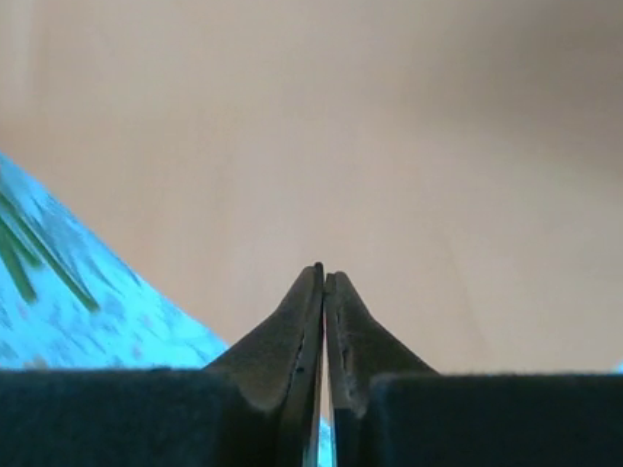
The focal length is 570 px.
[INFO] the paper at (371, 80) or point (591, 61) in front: point (591, 61)
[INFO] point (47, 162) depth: 36.3 centimetres
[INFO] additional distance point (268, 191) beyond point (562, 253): 7.1 centimetres
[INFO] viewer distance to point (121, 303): 37.9 centimetres
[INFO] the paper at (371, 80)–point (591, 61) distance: 7.0 centimetres
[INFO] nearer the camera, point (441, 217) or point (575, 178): point (575, 178)
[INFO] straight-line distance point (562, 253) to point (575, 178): 2.6 centimetres
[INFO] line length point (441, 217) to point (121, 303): 25.4 centimetres
